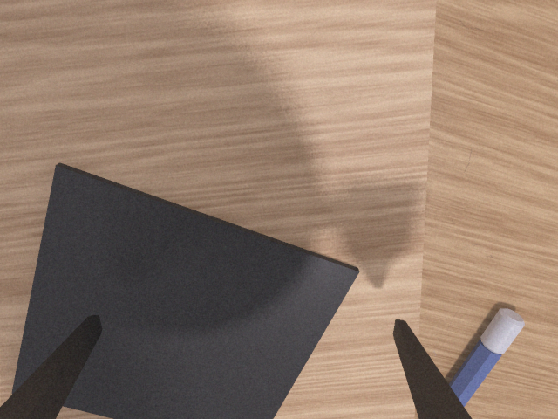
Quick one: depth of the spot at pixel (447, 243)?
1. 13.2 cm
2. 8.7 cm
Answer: 1
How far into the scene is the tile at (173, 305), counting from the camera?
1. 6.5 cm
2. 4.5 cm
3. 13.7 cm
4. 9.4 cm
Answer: 3
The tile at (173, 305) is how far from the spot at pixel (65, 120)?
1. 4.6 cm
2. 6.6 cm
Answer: 2
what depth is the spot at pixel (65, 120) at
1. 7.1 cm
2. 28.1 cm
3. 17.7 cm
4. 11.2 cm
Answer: 4
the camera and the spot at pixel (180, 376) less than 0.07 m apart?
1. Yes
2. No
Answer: 2
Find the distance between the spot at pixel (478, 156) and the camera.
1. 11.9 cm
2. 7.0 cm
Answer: 1
